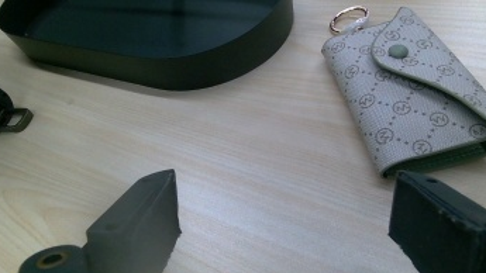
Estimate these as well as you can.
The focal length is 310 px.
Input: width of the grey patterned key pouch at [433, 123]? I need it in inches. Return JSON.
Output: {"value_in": 2.4}
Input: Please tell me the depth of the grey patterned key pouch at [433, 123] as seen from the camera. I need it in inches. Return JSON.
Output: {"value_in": 5.9}
